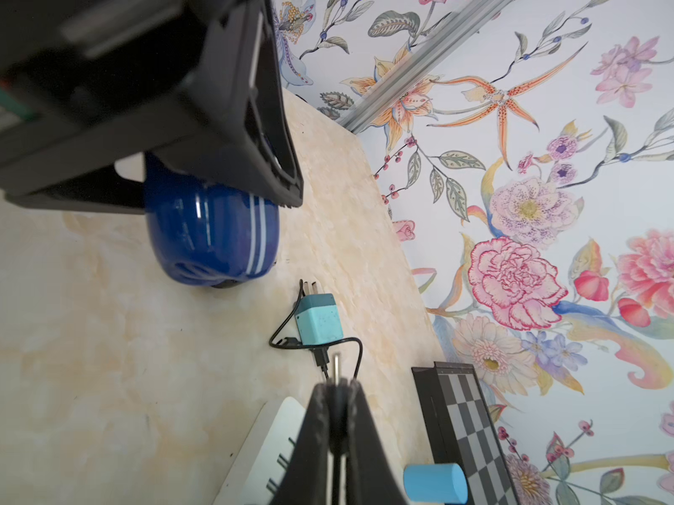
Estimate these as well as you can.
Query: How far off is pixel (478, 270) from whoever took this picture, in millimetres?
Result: 535 mm
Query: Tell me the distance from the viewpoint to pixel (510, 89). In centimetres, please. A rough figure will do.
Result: 51 cm
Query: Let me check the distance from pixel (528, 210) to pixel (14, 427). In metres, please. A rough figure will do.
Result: 0.62 m
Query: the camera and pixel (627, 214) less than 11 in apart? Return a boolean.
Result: false
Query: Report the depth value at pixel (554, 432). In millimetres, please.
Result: 468 mm
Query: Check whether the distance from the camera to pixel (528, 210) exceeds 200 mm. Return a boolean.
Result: true
